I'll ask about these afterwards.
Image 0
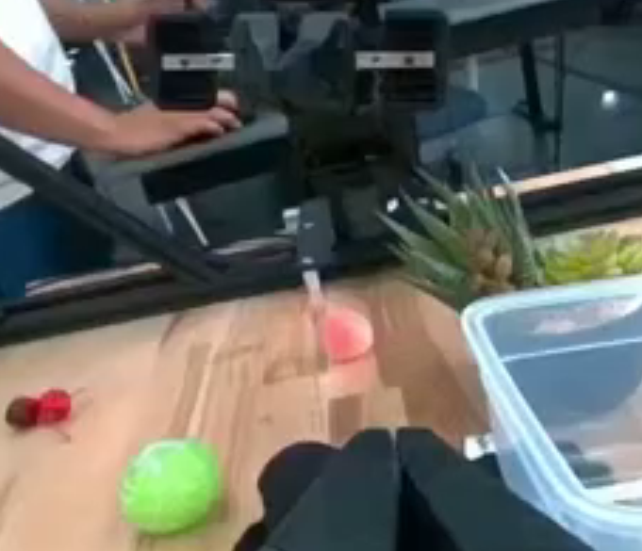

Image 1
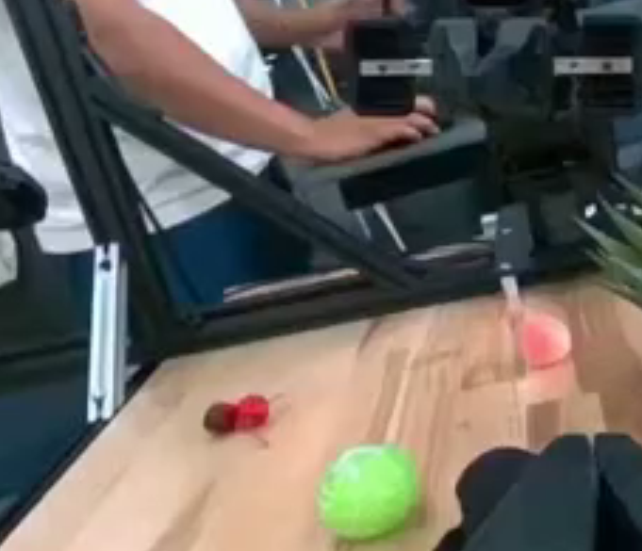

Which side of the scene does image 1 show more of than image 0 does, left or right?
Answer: left
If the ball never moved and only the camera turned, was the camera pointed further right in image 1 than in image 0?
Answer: no
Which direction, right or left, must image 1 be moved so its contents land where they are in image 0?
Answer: left
